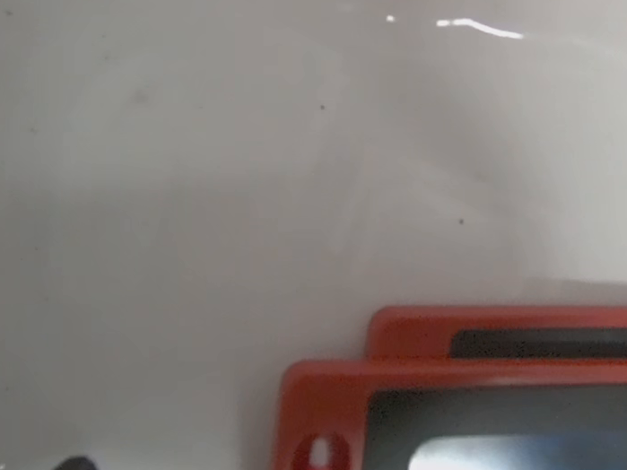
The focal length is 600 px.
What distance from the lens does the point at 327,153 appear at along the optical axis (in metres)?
0.116

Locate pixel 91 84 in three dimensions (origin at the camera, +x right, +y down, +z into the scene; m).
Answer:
(-0.039, -0.026, 0.108)

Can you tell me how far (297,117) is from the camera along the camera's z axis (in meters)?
0.113

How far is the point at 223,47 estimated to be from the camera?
107mm

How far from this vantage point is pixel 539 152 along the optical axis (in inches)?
4.74

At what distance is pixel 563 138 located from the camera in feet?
0.395

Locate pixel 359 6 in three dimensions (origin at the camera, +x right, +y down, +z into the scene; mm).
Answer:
(9, -40, 107)

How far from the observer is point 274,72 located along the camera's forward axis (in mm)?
109

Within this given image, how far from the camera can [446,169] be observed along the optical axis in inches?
4.69

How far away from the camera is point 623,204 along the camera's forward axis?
12.7cm

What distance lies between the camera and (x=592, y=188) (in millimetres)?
124
